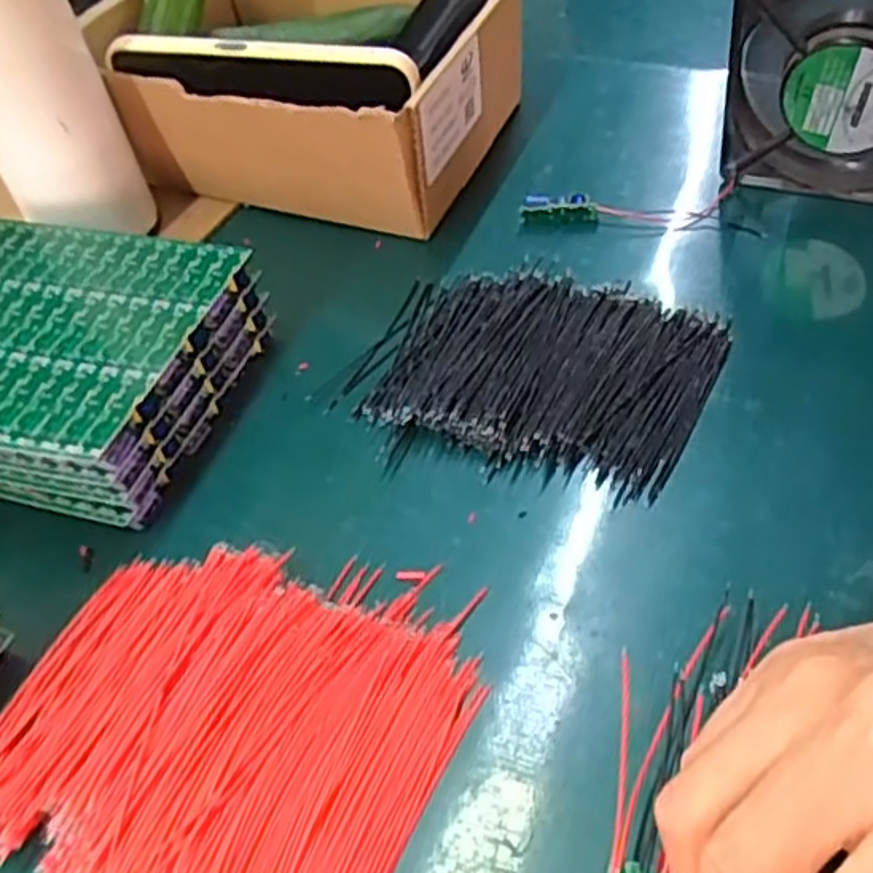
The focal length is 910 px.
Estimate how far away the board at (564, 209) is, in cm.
50.1
